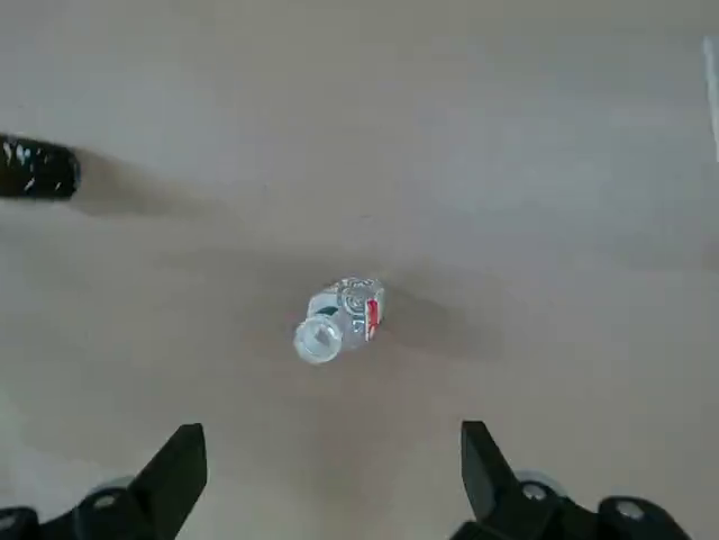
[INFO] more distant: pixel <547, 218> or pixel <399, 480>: Pixel <399, 480>.
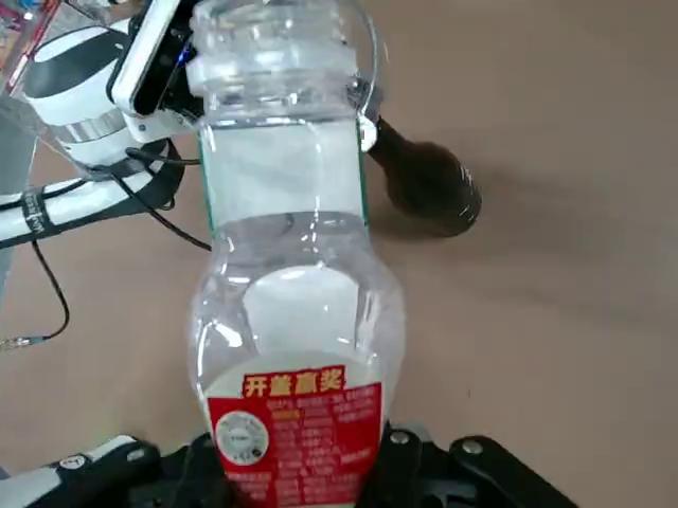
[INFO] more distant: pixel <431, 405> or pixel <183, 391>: Pixel <183, 391>.
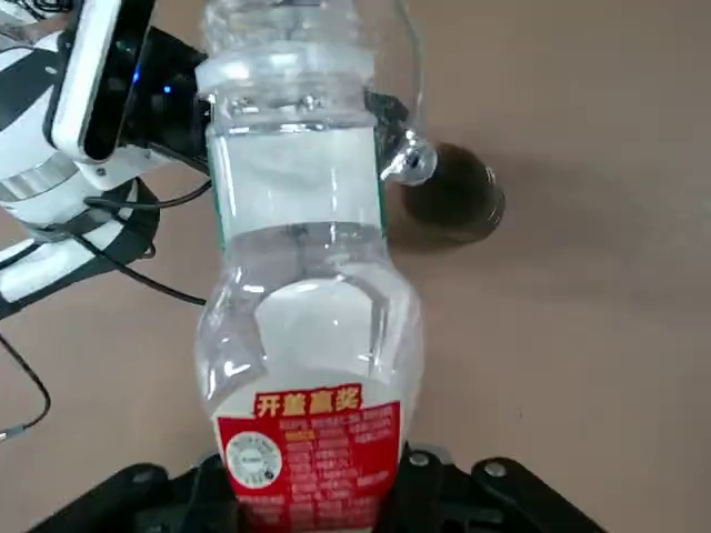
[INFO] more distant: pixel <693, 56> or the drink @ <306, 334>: Pixel <693, 56>.
